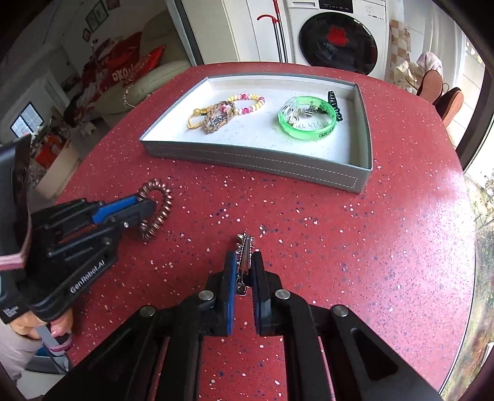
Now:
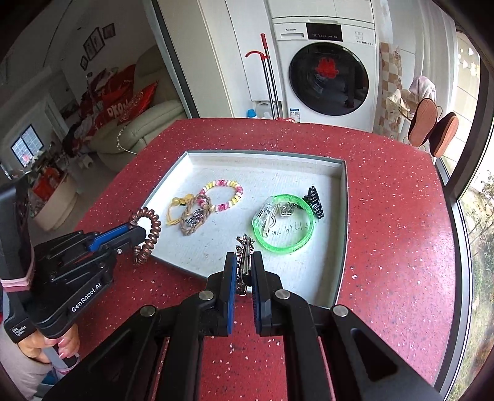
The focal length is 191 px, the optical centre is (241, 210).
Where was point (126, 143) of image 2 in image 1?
[133, 100]
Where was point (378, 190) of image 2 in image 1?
[388, 114]
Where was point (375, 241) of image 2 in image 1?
[392, 146]
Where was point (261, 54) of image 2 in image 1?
[273, 18]
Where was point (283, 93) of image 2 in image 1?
[293, 57]
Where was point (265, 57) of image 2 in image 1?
[276, 21]
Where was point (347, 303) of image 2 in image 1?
[378, 188]
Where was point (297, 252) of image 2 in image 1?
[323, 141]
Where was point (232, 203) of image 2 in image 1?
[255, 108]
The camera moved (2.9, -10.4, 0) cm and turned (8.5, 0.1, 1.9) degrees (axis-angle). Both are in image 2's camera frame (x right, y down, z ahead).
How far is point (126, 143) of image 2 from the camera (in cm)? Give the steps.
Same point in image 1: (133, 100)
Lens distortion: too large to triangulate
Depth by eye ~ 96.7 cm
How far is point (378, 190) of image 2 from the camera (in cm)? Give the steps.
Same point in image 1: (388, 114)
Lens distortion: too large to triangulate
Depth by eye ~ 24.0 cm
